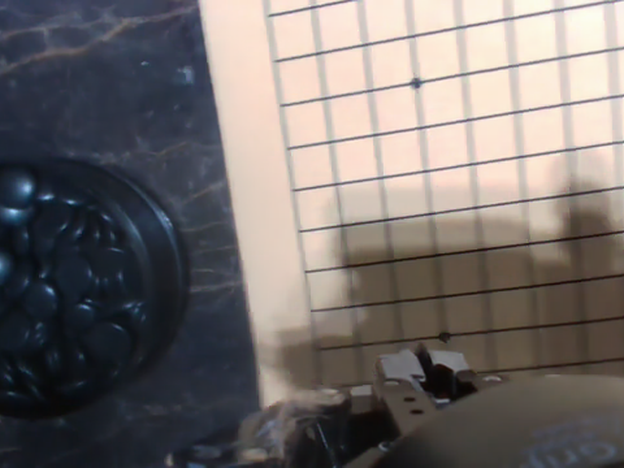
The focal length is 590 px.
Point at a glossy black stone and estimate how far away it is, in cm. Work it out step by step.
Location: (14, 182)
Endpoints: (13, 168), (13, 207)
Size in the image = 207 - 168 = 39 px
Physical size ≈ 1.9 cm
Distance = focal length * physical size / size in the image = 590 * 1.9 / 39 = 28.7 cm
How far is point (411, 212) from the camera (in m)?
0.31
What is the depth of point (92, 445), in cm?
35.3
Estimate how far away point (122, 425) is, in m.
0.35
